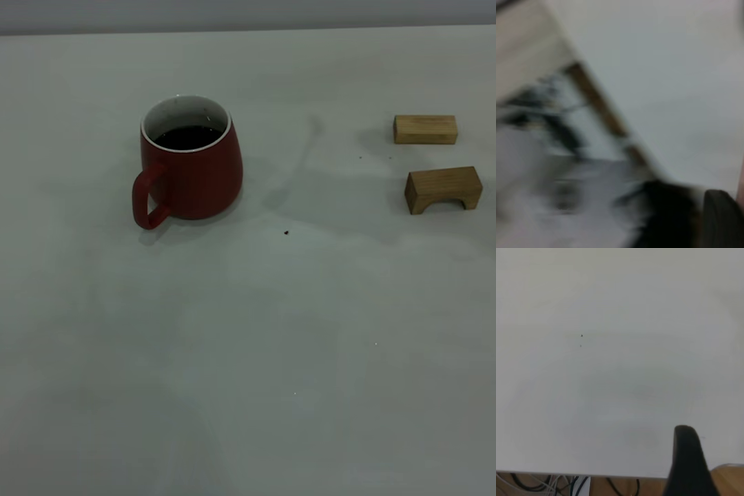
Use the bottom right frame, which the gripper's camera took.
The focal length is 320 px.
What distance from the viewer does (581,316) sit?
1.914ft

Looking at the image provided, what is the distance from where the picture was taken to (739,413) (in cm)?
48.4

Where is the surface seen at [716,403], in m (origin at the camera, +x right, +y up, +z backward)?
(0.152, -0.050, -0.494)

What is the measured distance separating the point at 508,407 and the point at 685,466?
455 mm

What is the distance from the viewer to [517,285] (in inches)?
24.59

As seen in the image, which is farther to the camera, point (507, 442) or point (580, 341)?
point (580, 341)

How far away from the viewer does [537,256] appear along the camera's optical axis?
656 mm

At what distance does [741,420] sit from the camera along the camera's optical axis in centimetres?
47.9

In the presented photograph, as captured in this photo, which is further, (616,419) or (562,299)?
(562,299)

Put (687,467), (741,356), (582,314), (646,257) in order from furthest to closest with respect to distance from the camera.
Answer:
(646,257)
(582,314)
(741,356)
(687,467)

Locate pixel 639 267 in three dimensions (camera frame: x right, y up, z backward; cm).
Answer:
(3.7, 20.5, -62.7)

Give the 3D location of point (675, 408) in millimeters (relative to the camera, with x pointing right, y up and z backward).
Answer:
(87, -58, -495)

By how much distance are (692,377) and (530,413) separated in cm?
26.6

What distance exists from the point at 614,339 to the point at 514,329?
0.181 metres

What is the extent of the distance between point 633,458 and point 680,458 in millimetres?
368

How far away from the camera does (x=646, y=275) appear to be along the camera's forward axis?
2.028 ft

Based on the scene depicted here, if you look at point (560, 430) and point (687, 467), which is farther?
point (560, 430)

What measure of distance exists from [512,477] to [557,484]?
0.201m

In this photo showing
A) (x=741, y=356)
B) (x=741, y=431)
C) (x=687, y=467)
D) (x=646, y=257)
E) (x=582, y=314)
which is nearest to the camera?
(x=687, y=467)

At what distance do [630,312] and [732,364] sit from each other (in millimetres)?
202

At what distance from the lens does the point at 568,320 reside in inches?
22.90

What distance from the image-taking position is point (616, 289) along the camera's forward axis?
60.8cm

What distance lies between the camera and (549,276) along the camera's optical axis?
2.070 feet
